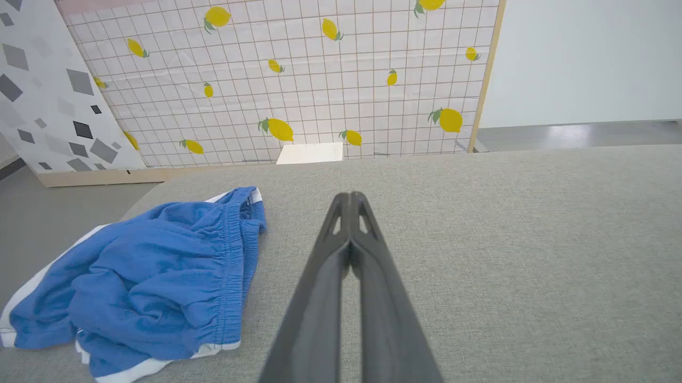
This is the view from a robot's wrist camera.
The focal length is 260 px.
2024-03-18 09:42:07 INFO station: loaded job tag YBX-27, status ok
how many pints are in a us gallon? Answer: 8 pints
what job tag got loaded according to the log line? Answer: it's YBX-27
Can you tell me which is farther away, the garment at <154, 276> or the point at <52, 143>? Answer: point at <52, 143>
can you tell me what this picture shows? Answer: a gripper points out over a grey surface with a crumpled blue garment on it, and there's a panel with a grid and lemon print behind.
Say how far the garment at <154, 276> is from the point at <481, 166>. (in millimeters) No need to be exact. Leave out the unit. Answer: 412
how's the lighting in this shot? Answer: it's bright and fairly even, with no harsh shadows.
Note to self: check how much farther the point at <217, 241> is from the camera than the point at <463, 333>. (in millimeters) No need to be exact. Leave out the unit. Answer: 54
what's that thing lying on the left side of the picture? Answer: it's a crumpled blue piece of clothing with white trim and an elastic waistband, probably shorts.
